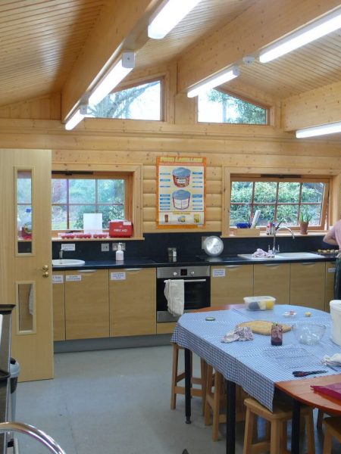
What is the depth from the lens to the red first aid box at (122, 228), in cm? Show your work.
Edges: (108, 229), (133, 229)
True span parallel to the image plane ≈ 31.1 cm
Apparent span = 133 - 108 = 25 px
Focal length ≈ 570 px
Depth = focal length * true span / apparent span = 570 * 31.1 / 25 = 709.1 cm
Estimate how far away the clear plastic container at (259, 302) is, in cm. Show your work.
Edges: (244, 302), (275, 301)
True span parallel to the image plane ≈ 26.8 cm
Apparent span = sqrt((275 - 244)^2 + (302 - 301)^2) = 31 px
Depth = focal length * true span / apparent span = 570 * 26.8 / 31 = 492.8 cm
